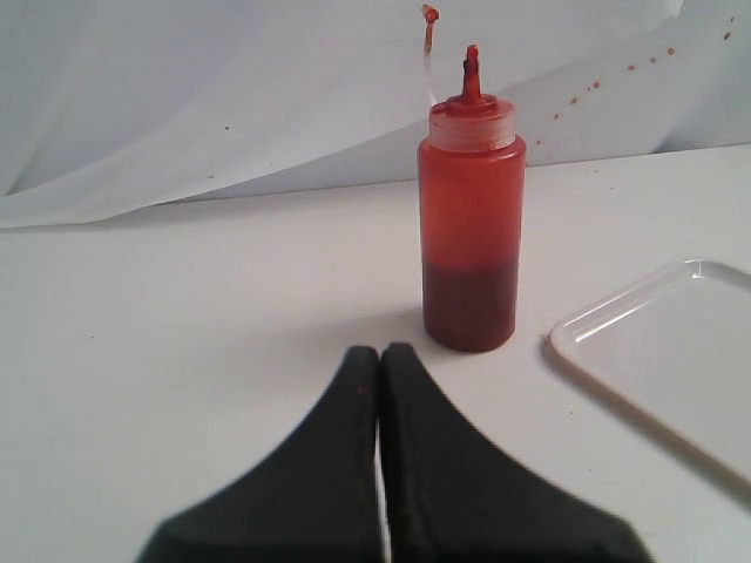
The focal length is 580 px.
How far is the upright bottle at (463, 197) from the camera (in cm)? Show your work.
True span ~ 6.5 cm
Opposite edges: (419, 195), (522, 201)
Span in the image = sqrt((522 - 419)**2 + (201 - 195)**2) = 103 px
Depth = focal length * true span / span in the image = 580 * 6.5 / 103 = 36.6 cm
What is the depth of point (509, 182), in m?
0.35
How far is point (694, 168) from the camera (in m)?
0.66
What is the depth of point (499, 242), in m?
0.37
